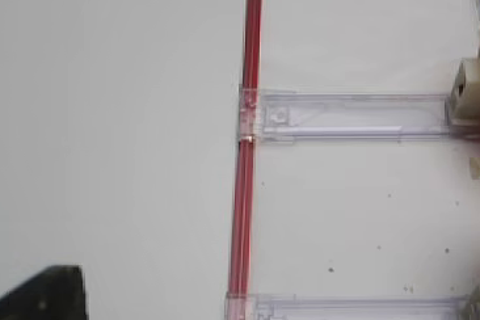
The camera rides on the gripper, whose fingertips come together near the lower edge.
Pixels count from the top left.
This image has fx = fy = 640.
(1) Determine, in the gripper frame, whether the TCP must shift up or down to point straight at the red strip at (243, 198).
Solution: It's down.
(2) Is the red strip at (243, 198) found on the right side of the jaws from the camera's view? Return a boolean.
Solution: False
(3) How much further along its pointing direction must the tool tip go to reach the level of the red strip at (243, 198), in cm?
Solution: 24.0 cm or so.
